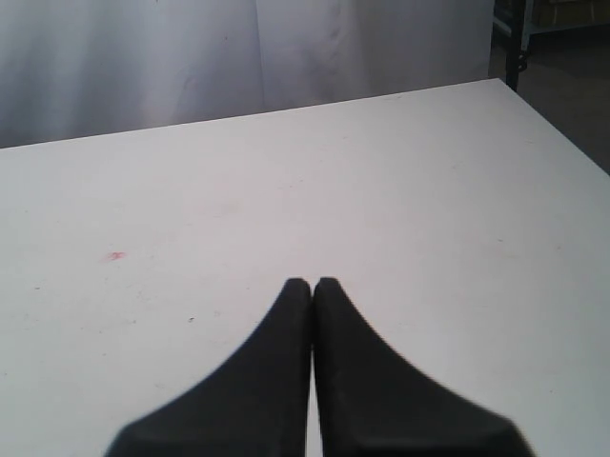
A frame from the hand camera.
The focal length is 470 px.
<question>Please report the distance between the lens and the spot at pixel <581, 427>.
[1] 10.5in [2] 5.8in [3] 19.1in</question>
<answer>1</answer>
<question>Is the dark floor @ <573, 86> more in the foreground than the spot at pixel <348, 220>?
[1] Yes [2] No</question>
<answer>2</answer>
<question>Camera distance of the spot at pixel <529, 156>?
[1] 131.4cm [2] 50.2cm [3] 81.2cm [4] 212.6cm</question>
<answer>2</answer>
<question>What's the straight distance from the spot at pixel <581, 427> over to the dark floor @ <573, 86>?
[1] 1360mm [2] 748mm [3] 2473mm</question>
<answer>3</answer>
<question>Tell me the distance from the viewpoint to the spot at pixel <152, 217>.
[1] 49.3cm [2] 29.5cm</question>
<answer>1</answer>
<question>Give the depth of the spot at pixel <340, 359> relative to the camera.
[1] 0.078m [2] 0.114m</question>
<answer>1</answer>
